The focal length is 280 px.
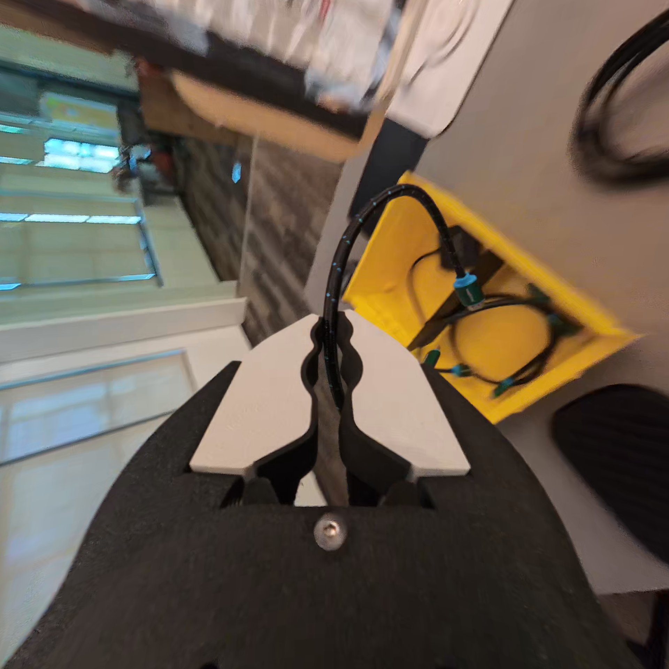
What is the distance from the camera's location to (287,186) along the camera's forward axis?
2161 millimetres

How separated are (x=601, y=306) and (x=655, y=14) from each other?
9.98 inches

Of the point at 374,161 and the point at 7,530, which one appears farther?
the point at 7,530

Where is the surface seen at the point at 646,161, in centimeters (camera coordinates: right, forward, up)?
(28.1, 25.3, 15.6)

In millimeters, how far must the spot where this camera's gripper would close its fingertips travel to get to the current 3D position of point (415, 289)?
387

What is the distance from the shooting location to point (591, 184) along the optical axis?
0.294 metres

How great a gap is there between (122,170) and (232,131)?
316.2 centimetres

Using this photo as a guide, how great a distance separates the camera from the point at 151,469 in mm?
62

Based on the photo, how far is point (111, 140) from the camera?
15.715 feet

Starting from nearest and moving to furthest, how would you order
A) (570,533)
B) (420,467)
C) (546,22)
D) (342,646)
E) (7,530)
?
(342,646) → (420,467) → (546,22) → (570,533) → (7,530)

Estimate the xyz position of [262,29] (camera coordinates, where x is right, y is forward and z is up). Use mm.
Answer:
(-69, 269, 292)

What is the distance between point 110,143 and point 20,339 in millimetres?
4252

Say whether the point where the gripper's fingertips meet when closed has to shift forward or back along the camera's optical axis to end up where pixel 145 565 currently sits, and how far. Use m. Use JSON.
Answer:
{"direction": "back", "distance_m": 0.099}

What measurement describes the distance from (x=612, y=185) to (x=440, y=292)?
22.1 centimetres

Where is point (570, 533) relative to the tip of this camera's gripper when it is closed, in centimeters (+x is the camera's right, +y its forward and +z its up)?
(31.0, 22.4, -26.9)

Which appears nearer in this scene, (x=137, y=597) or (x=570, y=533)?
(x=137, y=597)

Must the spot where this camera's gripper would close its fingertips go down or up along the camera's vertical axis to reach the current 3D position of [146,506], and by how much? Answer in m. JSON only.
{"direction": "down", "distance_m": 0.043}

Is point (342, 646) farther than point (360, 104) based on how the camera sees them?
No

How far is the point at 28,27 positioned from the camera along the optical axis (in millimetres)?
1716

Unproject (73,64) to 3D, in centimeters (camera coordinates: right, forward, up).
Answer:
(-371.4, 399.1, 384.2)

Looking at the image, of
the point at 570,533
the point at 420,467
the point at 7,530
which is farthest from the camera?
the point at 7,530

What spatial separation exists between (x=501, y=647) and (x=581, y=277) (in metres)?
0.389

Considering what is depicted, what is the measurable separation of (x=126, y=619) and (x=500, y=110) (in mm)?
498

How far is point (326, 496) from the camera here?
2524 mm

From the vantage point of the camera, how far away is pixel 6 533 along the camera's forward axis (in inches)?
73.39

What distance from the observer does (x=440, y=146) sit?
0.414 meters

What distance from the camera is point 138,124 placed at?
149.94 inches
